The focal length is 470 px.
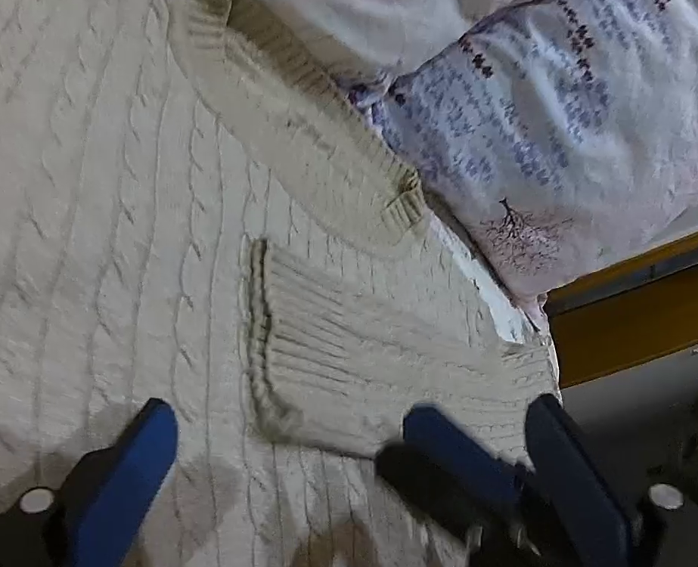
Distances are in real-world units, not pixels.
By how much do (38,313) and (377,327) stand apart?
17.4 cm

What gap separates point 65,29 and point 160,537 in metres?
0.17

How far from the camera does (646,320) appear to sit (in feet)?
5.16

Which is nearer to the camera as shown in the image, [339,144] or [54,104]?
[54,104]

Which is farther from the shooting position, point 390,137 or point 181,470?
point 390,137

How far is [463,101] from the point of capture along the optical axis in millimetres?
320

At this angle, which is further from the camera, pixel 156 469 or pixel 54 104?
pixel 54 104

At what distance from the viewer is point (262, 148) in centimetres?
20.4

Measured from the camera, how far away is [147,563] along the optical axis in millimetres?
97

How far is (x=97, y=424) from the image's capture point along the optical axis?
0.10 m

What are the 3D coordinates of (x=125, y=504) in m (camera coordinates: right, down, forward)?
(-0.044, 0.044, 0.076)

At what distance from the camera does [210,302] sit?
152 mm

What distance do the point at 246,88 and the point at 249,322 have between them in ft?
0.39

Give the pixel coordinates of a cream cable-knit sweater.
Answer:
(0, 210)

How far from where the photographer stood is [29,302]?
0.315ft

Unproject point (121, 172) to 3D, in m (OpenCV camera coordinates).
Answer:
(-0.073, -0.035, 0.134)

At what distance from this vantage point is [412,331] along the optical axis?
279 millimetres

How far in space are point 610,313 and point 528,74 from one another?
5.533ft
